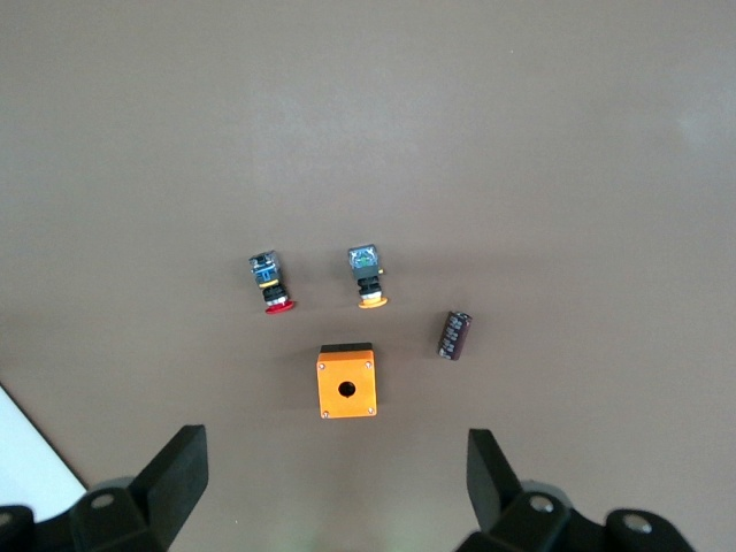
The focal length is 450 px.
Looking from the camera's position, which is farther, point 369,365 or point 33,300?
point 33,300

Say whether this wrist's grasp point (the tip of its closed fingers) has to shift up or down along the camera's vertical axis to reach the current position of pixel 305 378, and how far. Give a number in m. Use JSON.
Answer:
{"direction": "down", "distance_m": 0.083}

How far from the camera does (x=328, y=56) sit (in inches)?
21.36

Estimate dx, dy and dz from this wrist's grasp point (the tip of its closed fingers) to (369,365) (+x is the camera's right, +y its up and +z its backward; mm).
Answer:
(9, -50, -397)

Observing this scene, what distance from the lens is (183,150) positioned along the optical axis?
1.844 feet

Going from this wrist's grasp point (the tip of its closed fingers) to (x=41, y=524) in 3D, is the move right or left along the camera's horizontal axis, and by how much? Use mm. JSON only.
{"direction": "left", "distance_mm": 66}

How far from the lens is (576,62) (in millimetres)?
549

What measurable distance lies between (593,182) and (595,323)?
0.640ft

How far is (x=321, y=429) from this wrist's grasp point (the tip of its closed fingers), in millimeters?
511

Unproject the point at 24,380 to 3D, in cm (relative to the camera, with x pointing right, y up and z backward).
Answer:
(-48.8, -14.4, -62.1)

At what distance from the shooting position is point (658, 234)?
596mm

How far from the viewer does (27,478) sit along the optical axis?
0.602 metres

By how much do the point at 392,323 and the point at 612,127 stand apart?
1.256ft

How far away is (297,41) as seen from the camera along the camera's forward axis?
538 millimetres

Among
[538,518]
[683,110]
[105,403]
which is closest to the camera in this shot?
[538,518]

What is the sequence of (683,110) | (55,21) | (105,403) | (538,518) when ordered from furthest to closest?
(105,403)
(683,110)
(55,21)
(538,518)

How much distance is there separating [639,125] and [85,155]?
0.710 m

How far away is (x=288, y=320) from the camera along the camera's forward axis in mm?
611

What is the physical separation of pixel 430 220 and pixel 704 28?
0.407m

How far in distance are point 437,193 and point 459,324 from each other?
17.6 centimetres

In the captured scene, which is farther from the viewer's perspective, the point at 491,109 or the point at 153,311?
the point at 153,311

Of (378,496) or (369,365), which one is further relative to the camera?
(378,496)

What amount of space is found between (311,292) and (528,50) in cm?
41.3

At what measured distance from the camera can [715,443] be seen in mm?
662

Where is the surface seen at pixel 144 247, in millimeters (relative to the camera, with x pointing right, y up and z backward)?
(-300, 40, -587)

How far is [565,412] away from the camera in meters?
0.647

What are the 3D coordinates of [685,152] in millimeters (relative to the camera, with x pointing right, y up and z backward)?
(411, 164, -575)
